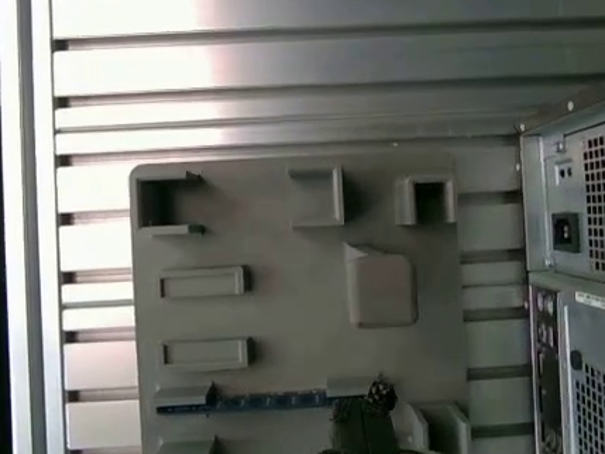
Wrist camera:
> Where along the depth axis is pixel x=198, y=220, counting from the camera? Answer in cm. No need to be exact. Return JSON.
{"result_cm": 38}
> Give a pixel on a grey moulded plastic fixture tray, and its distance along the optical axis in cm. Return JSON.
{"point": [285, 240], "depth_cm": 37}
> Distance of pixel x=446, y=292 from the lens? Answer in cm. No need to be exact. Return JSON.
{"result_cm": 37}
